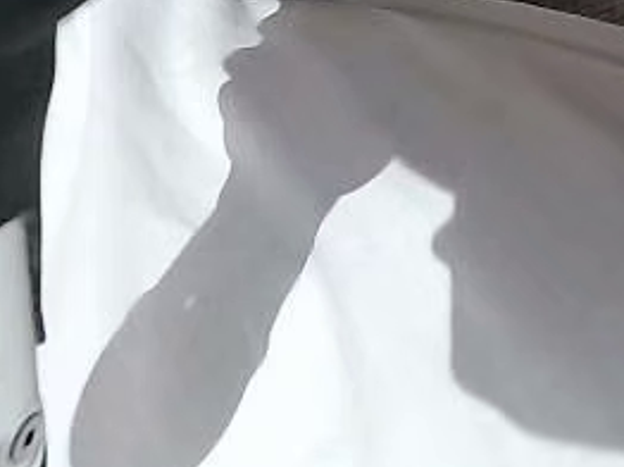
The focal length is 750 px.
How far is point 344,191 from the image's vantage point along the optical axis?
143mm

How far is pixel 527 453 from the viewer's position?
0.128 m

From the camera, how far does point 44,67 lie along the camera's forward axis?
0.061 metres

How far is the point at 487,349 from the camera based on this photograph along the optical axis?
0.134 m

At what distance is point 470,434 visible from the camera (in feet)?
0.426

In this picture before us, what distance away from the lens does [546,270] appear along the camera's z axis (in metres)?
0.137

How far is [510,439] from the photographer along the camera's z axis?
0.424 ft

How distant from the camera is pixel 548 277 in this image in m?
0.137
